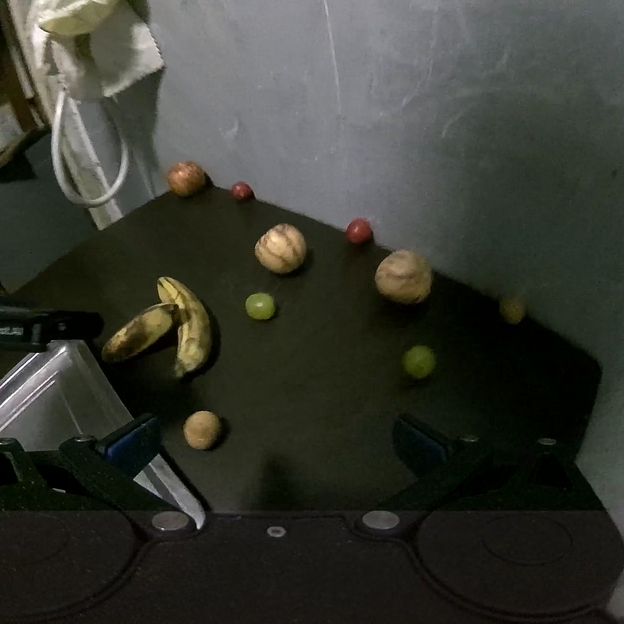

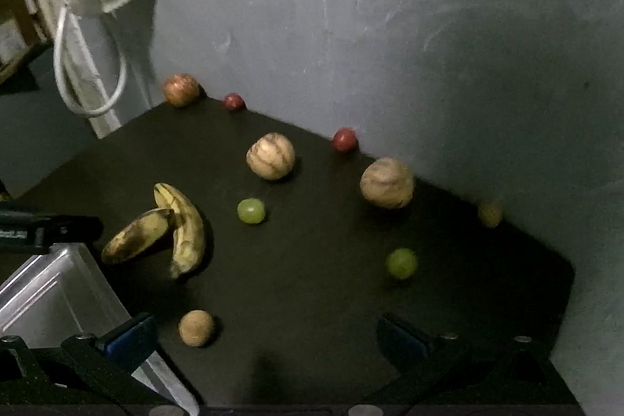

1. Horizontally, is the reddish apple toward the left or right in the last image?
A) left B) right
A) left
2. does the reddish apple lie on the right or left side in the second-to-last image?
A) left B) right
A) left
